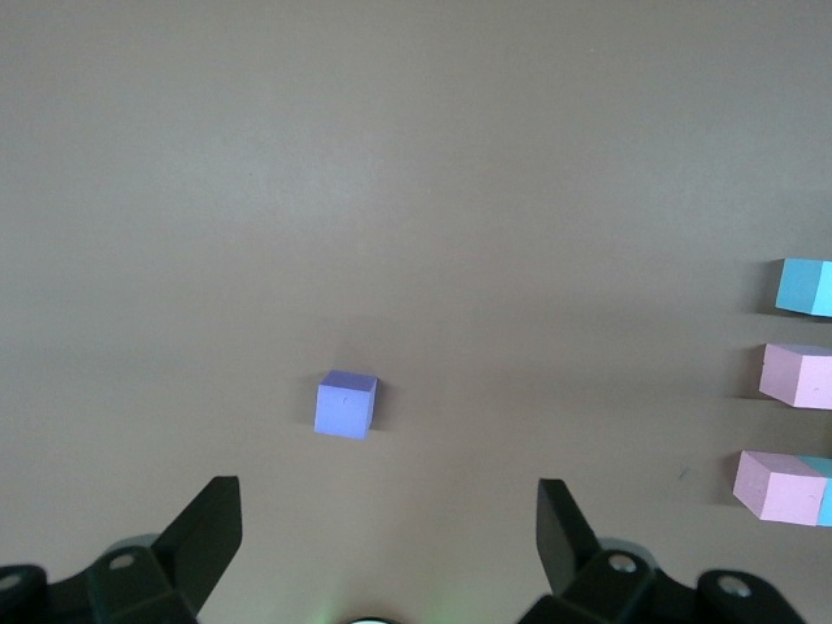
For my lab report, what is the width of the light blue cube at pixel (345,393) in cm? No need to be exact. Digits only.
=> 6
Q: distance between the light blue cube at pixel (345,393) and the pink block at pixel (775,484) in cm? No need to be exact. Digits only.
=> 50
Where along the depth axis is the pink block at pixel (775,484), counting from the camera in cm? No need to be exact. Digits only.
=> 57
